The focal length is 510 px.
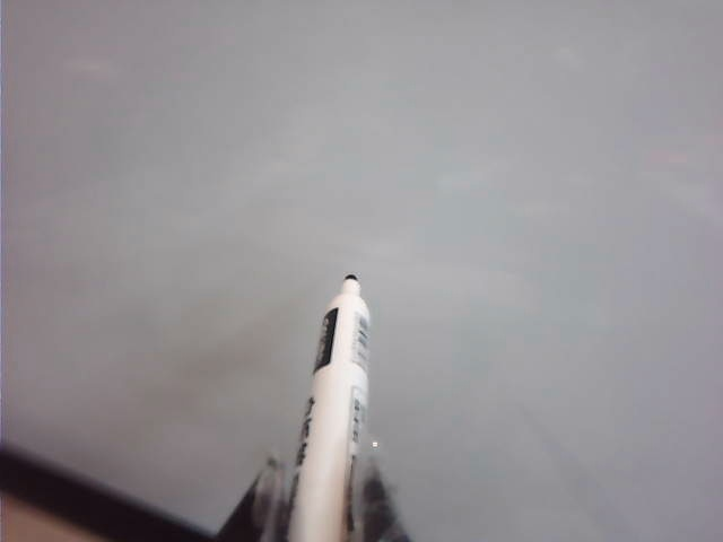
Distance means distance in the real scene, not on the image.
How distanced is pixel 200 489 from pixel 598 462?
0.27 metres

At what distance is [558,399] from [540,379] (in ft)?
0.04

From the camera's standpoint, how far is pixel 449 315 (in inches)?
10.73

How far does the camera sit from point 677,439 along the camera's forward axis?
25.1 centimetres

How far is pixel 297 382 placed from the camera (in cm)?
31.3

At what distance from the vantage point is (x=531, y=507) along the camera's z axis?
0.29 m

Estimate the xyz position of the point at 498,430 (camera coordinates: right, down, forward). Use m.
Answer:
(0.071, 0.087, 0.279)

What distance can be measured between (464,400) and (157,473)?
24.5 centimetres

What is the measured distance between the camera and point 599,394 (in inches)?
10.11

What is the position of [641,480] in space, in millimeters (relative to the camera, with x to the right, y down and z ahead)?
(139, 108, 263)

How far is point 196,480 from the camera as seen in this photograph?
0.37 meters

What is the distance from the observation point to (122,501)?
40.2cm

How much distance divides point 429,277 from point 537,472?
0.12m

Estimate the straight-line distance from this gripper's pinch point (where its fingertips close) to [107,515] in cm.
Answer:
39.0

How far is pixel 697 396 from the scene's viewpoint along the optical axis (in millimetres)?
244

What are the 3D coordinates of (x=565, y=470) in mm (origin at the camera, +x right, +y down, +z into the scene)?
(105, 107, 274)

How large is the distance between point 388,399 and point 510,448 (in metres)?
0.07

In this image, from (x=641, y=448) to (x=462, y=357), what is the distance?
0.10 m

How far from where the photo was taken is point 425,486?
30.7cm

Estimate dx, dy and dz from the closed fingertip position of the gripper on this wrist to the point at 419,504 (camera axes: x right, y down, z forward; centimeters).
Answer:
(4.0, 10.5, 21.7)
